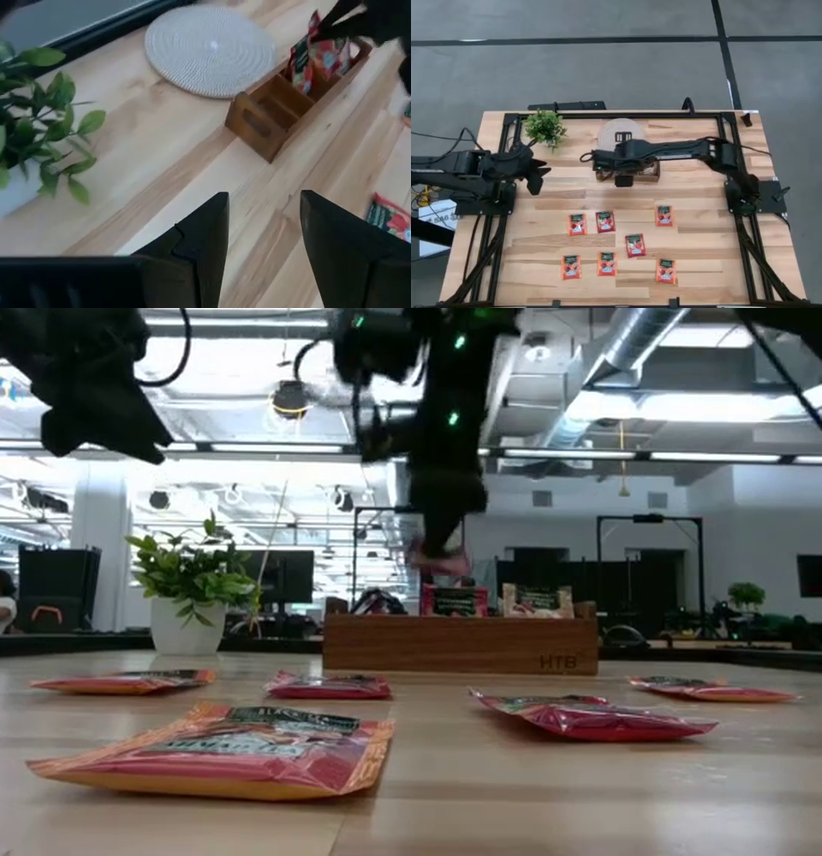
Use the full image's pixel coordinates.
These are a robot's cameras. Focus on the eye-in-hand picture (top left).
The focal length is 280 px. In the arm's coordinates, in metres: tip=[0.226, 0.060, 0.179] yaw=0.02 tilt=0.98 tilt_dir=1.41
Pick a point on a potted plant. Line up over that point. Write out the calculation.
Potted plant: at (17, 128)
Spot straight below the gripper: (199, 287)
Error right in the image: about -0.155 m
Error up in the image: about 0.085 m
Image right, in the arm's axes = (cos(yaw), sin(yaw)) = (cos(0.02), sin(0.02)) = (1.000, 0.020)
Image up, in the arm's axes = (-sin(yaw), cos(yaw)) = (-0.020, 1.000)
Move = error right * image right + error up * image up = -0.155 * (1.000, 0.020) + 0.085 * (-0.020, 1.000) = (-0.157, 0.082) m
Goal = tip + move = (0.226, 0.060) + (-0.157, 0.082) = (0.069, 0.142) m
Distance to move = sqrt((-0.157)^2 + 0.082^2) = 0.177 m
Already lined up (within 0.02 m)? 0.177 >= 0.02, so no
